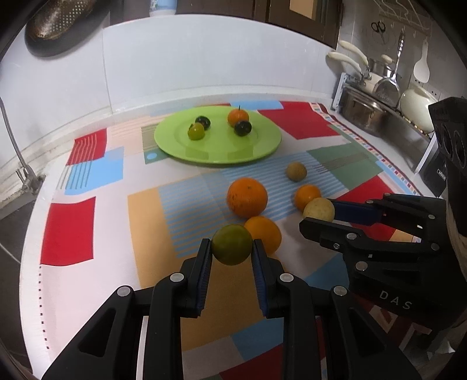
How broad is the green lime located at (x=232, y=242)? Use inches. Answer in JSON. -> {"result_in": 1.0}
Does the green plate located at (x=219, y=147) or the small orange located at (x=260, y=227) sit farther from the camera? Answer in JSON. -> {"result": "green plate"}
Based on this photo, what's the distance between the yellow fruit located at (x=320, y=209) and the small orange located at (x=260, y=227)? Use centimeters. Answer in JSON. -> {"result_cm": 5.4}
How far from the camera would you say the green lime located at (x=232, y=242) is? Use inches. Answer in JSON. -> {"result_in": 4.2}
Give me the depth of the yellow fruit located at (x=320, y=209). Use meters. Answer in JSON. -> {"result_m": 0.134}
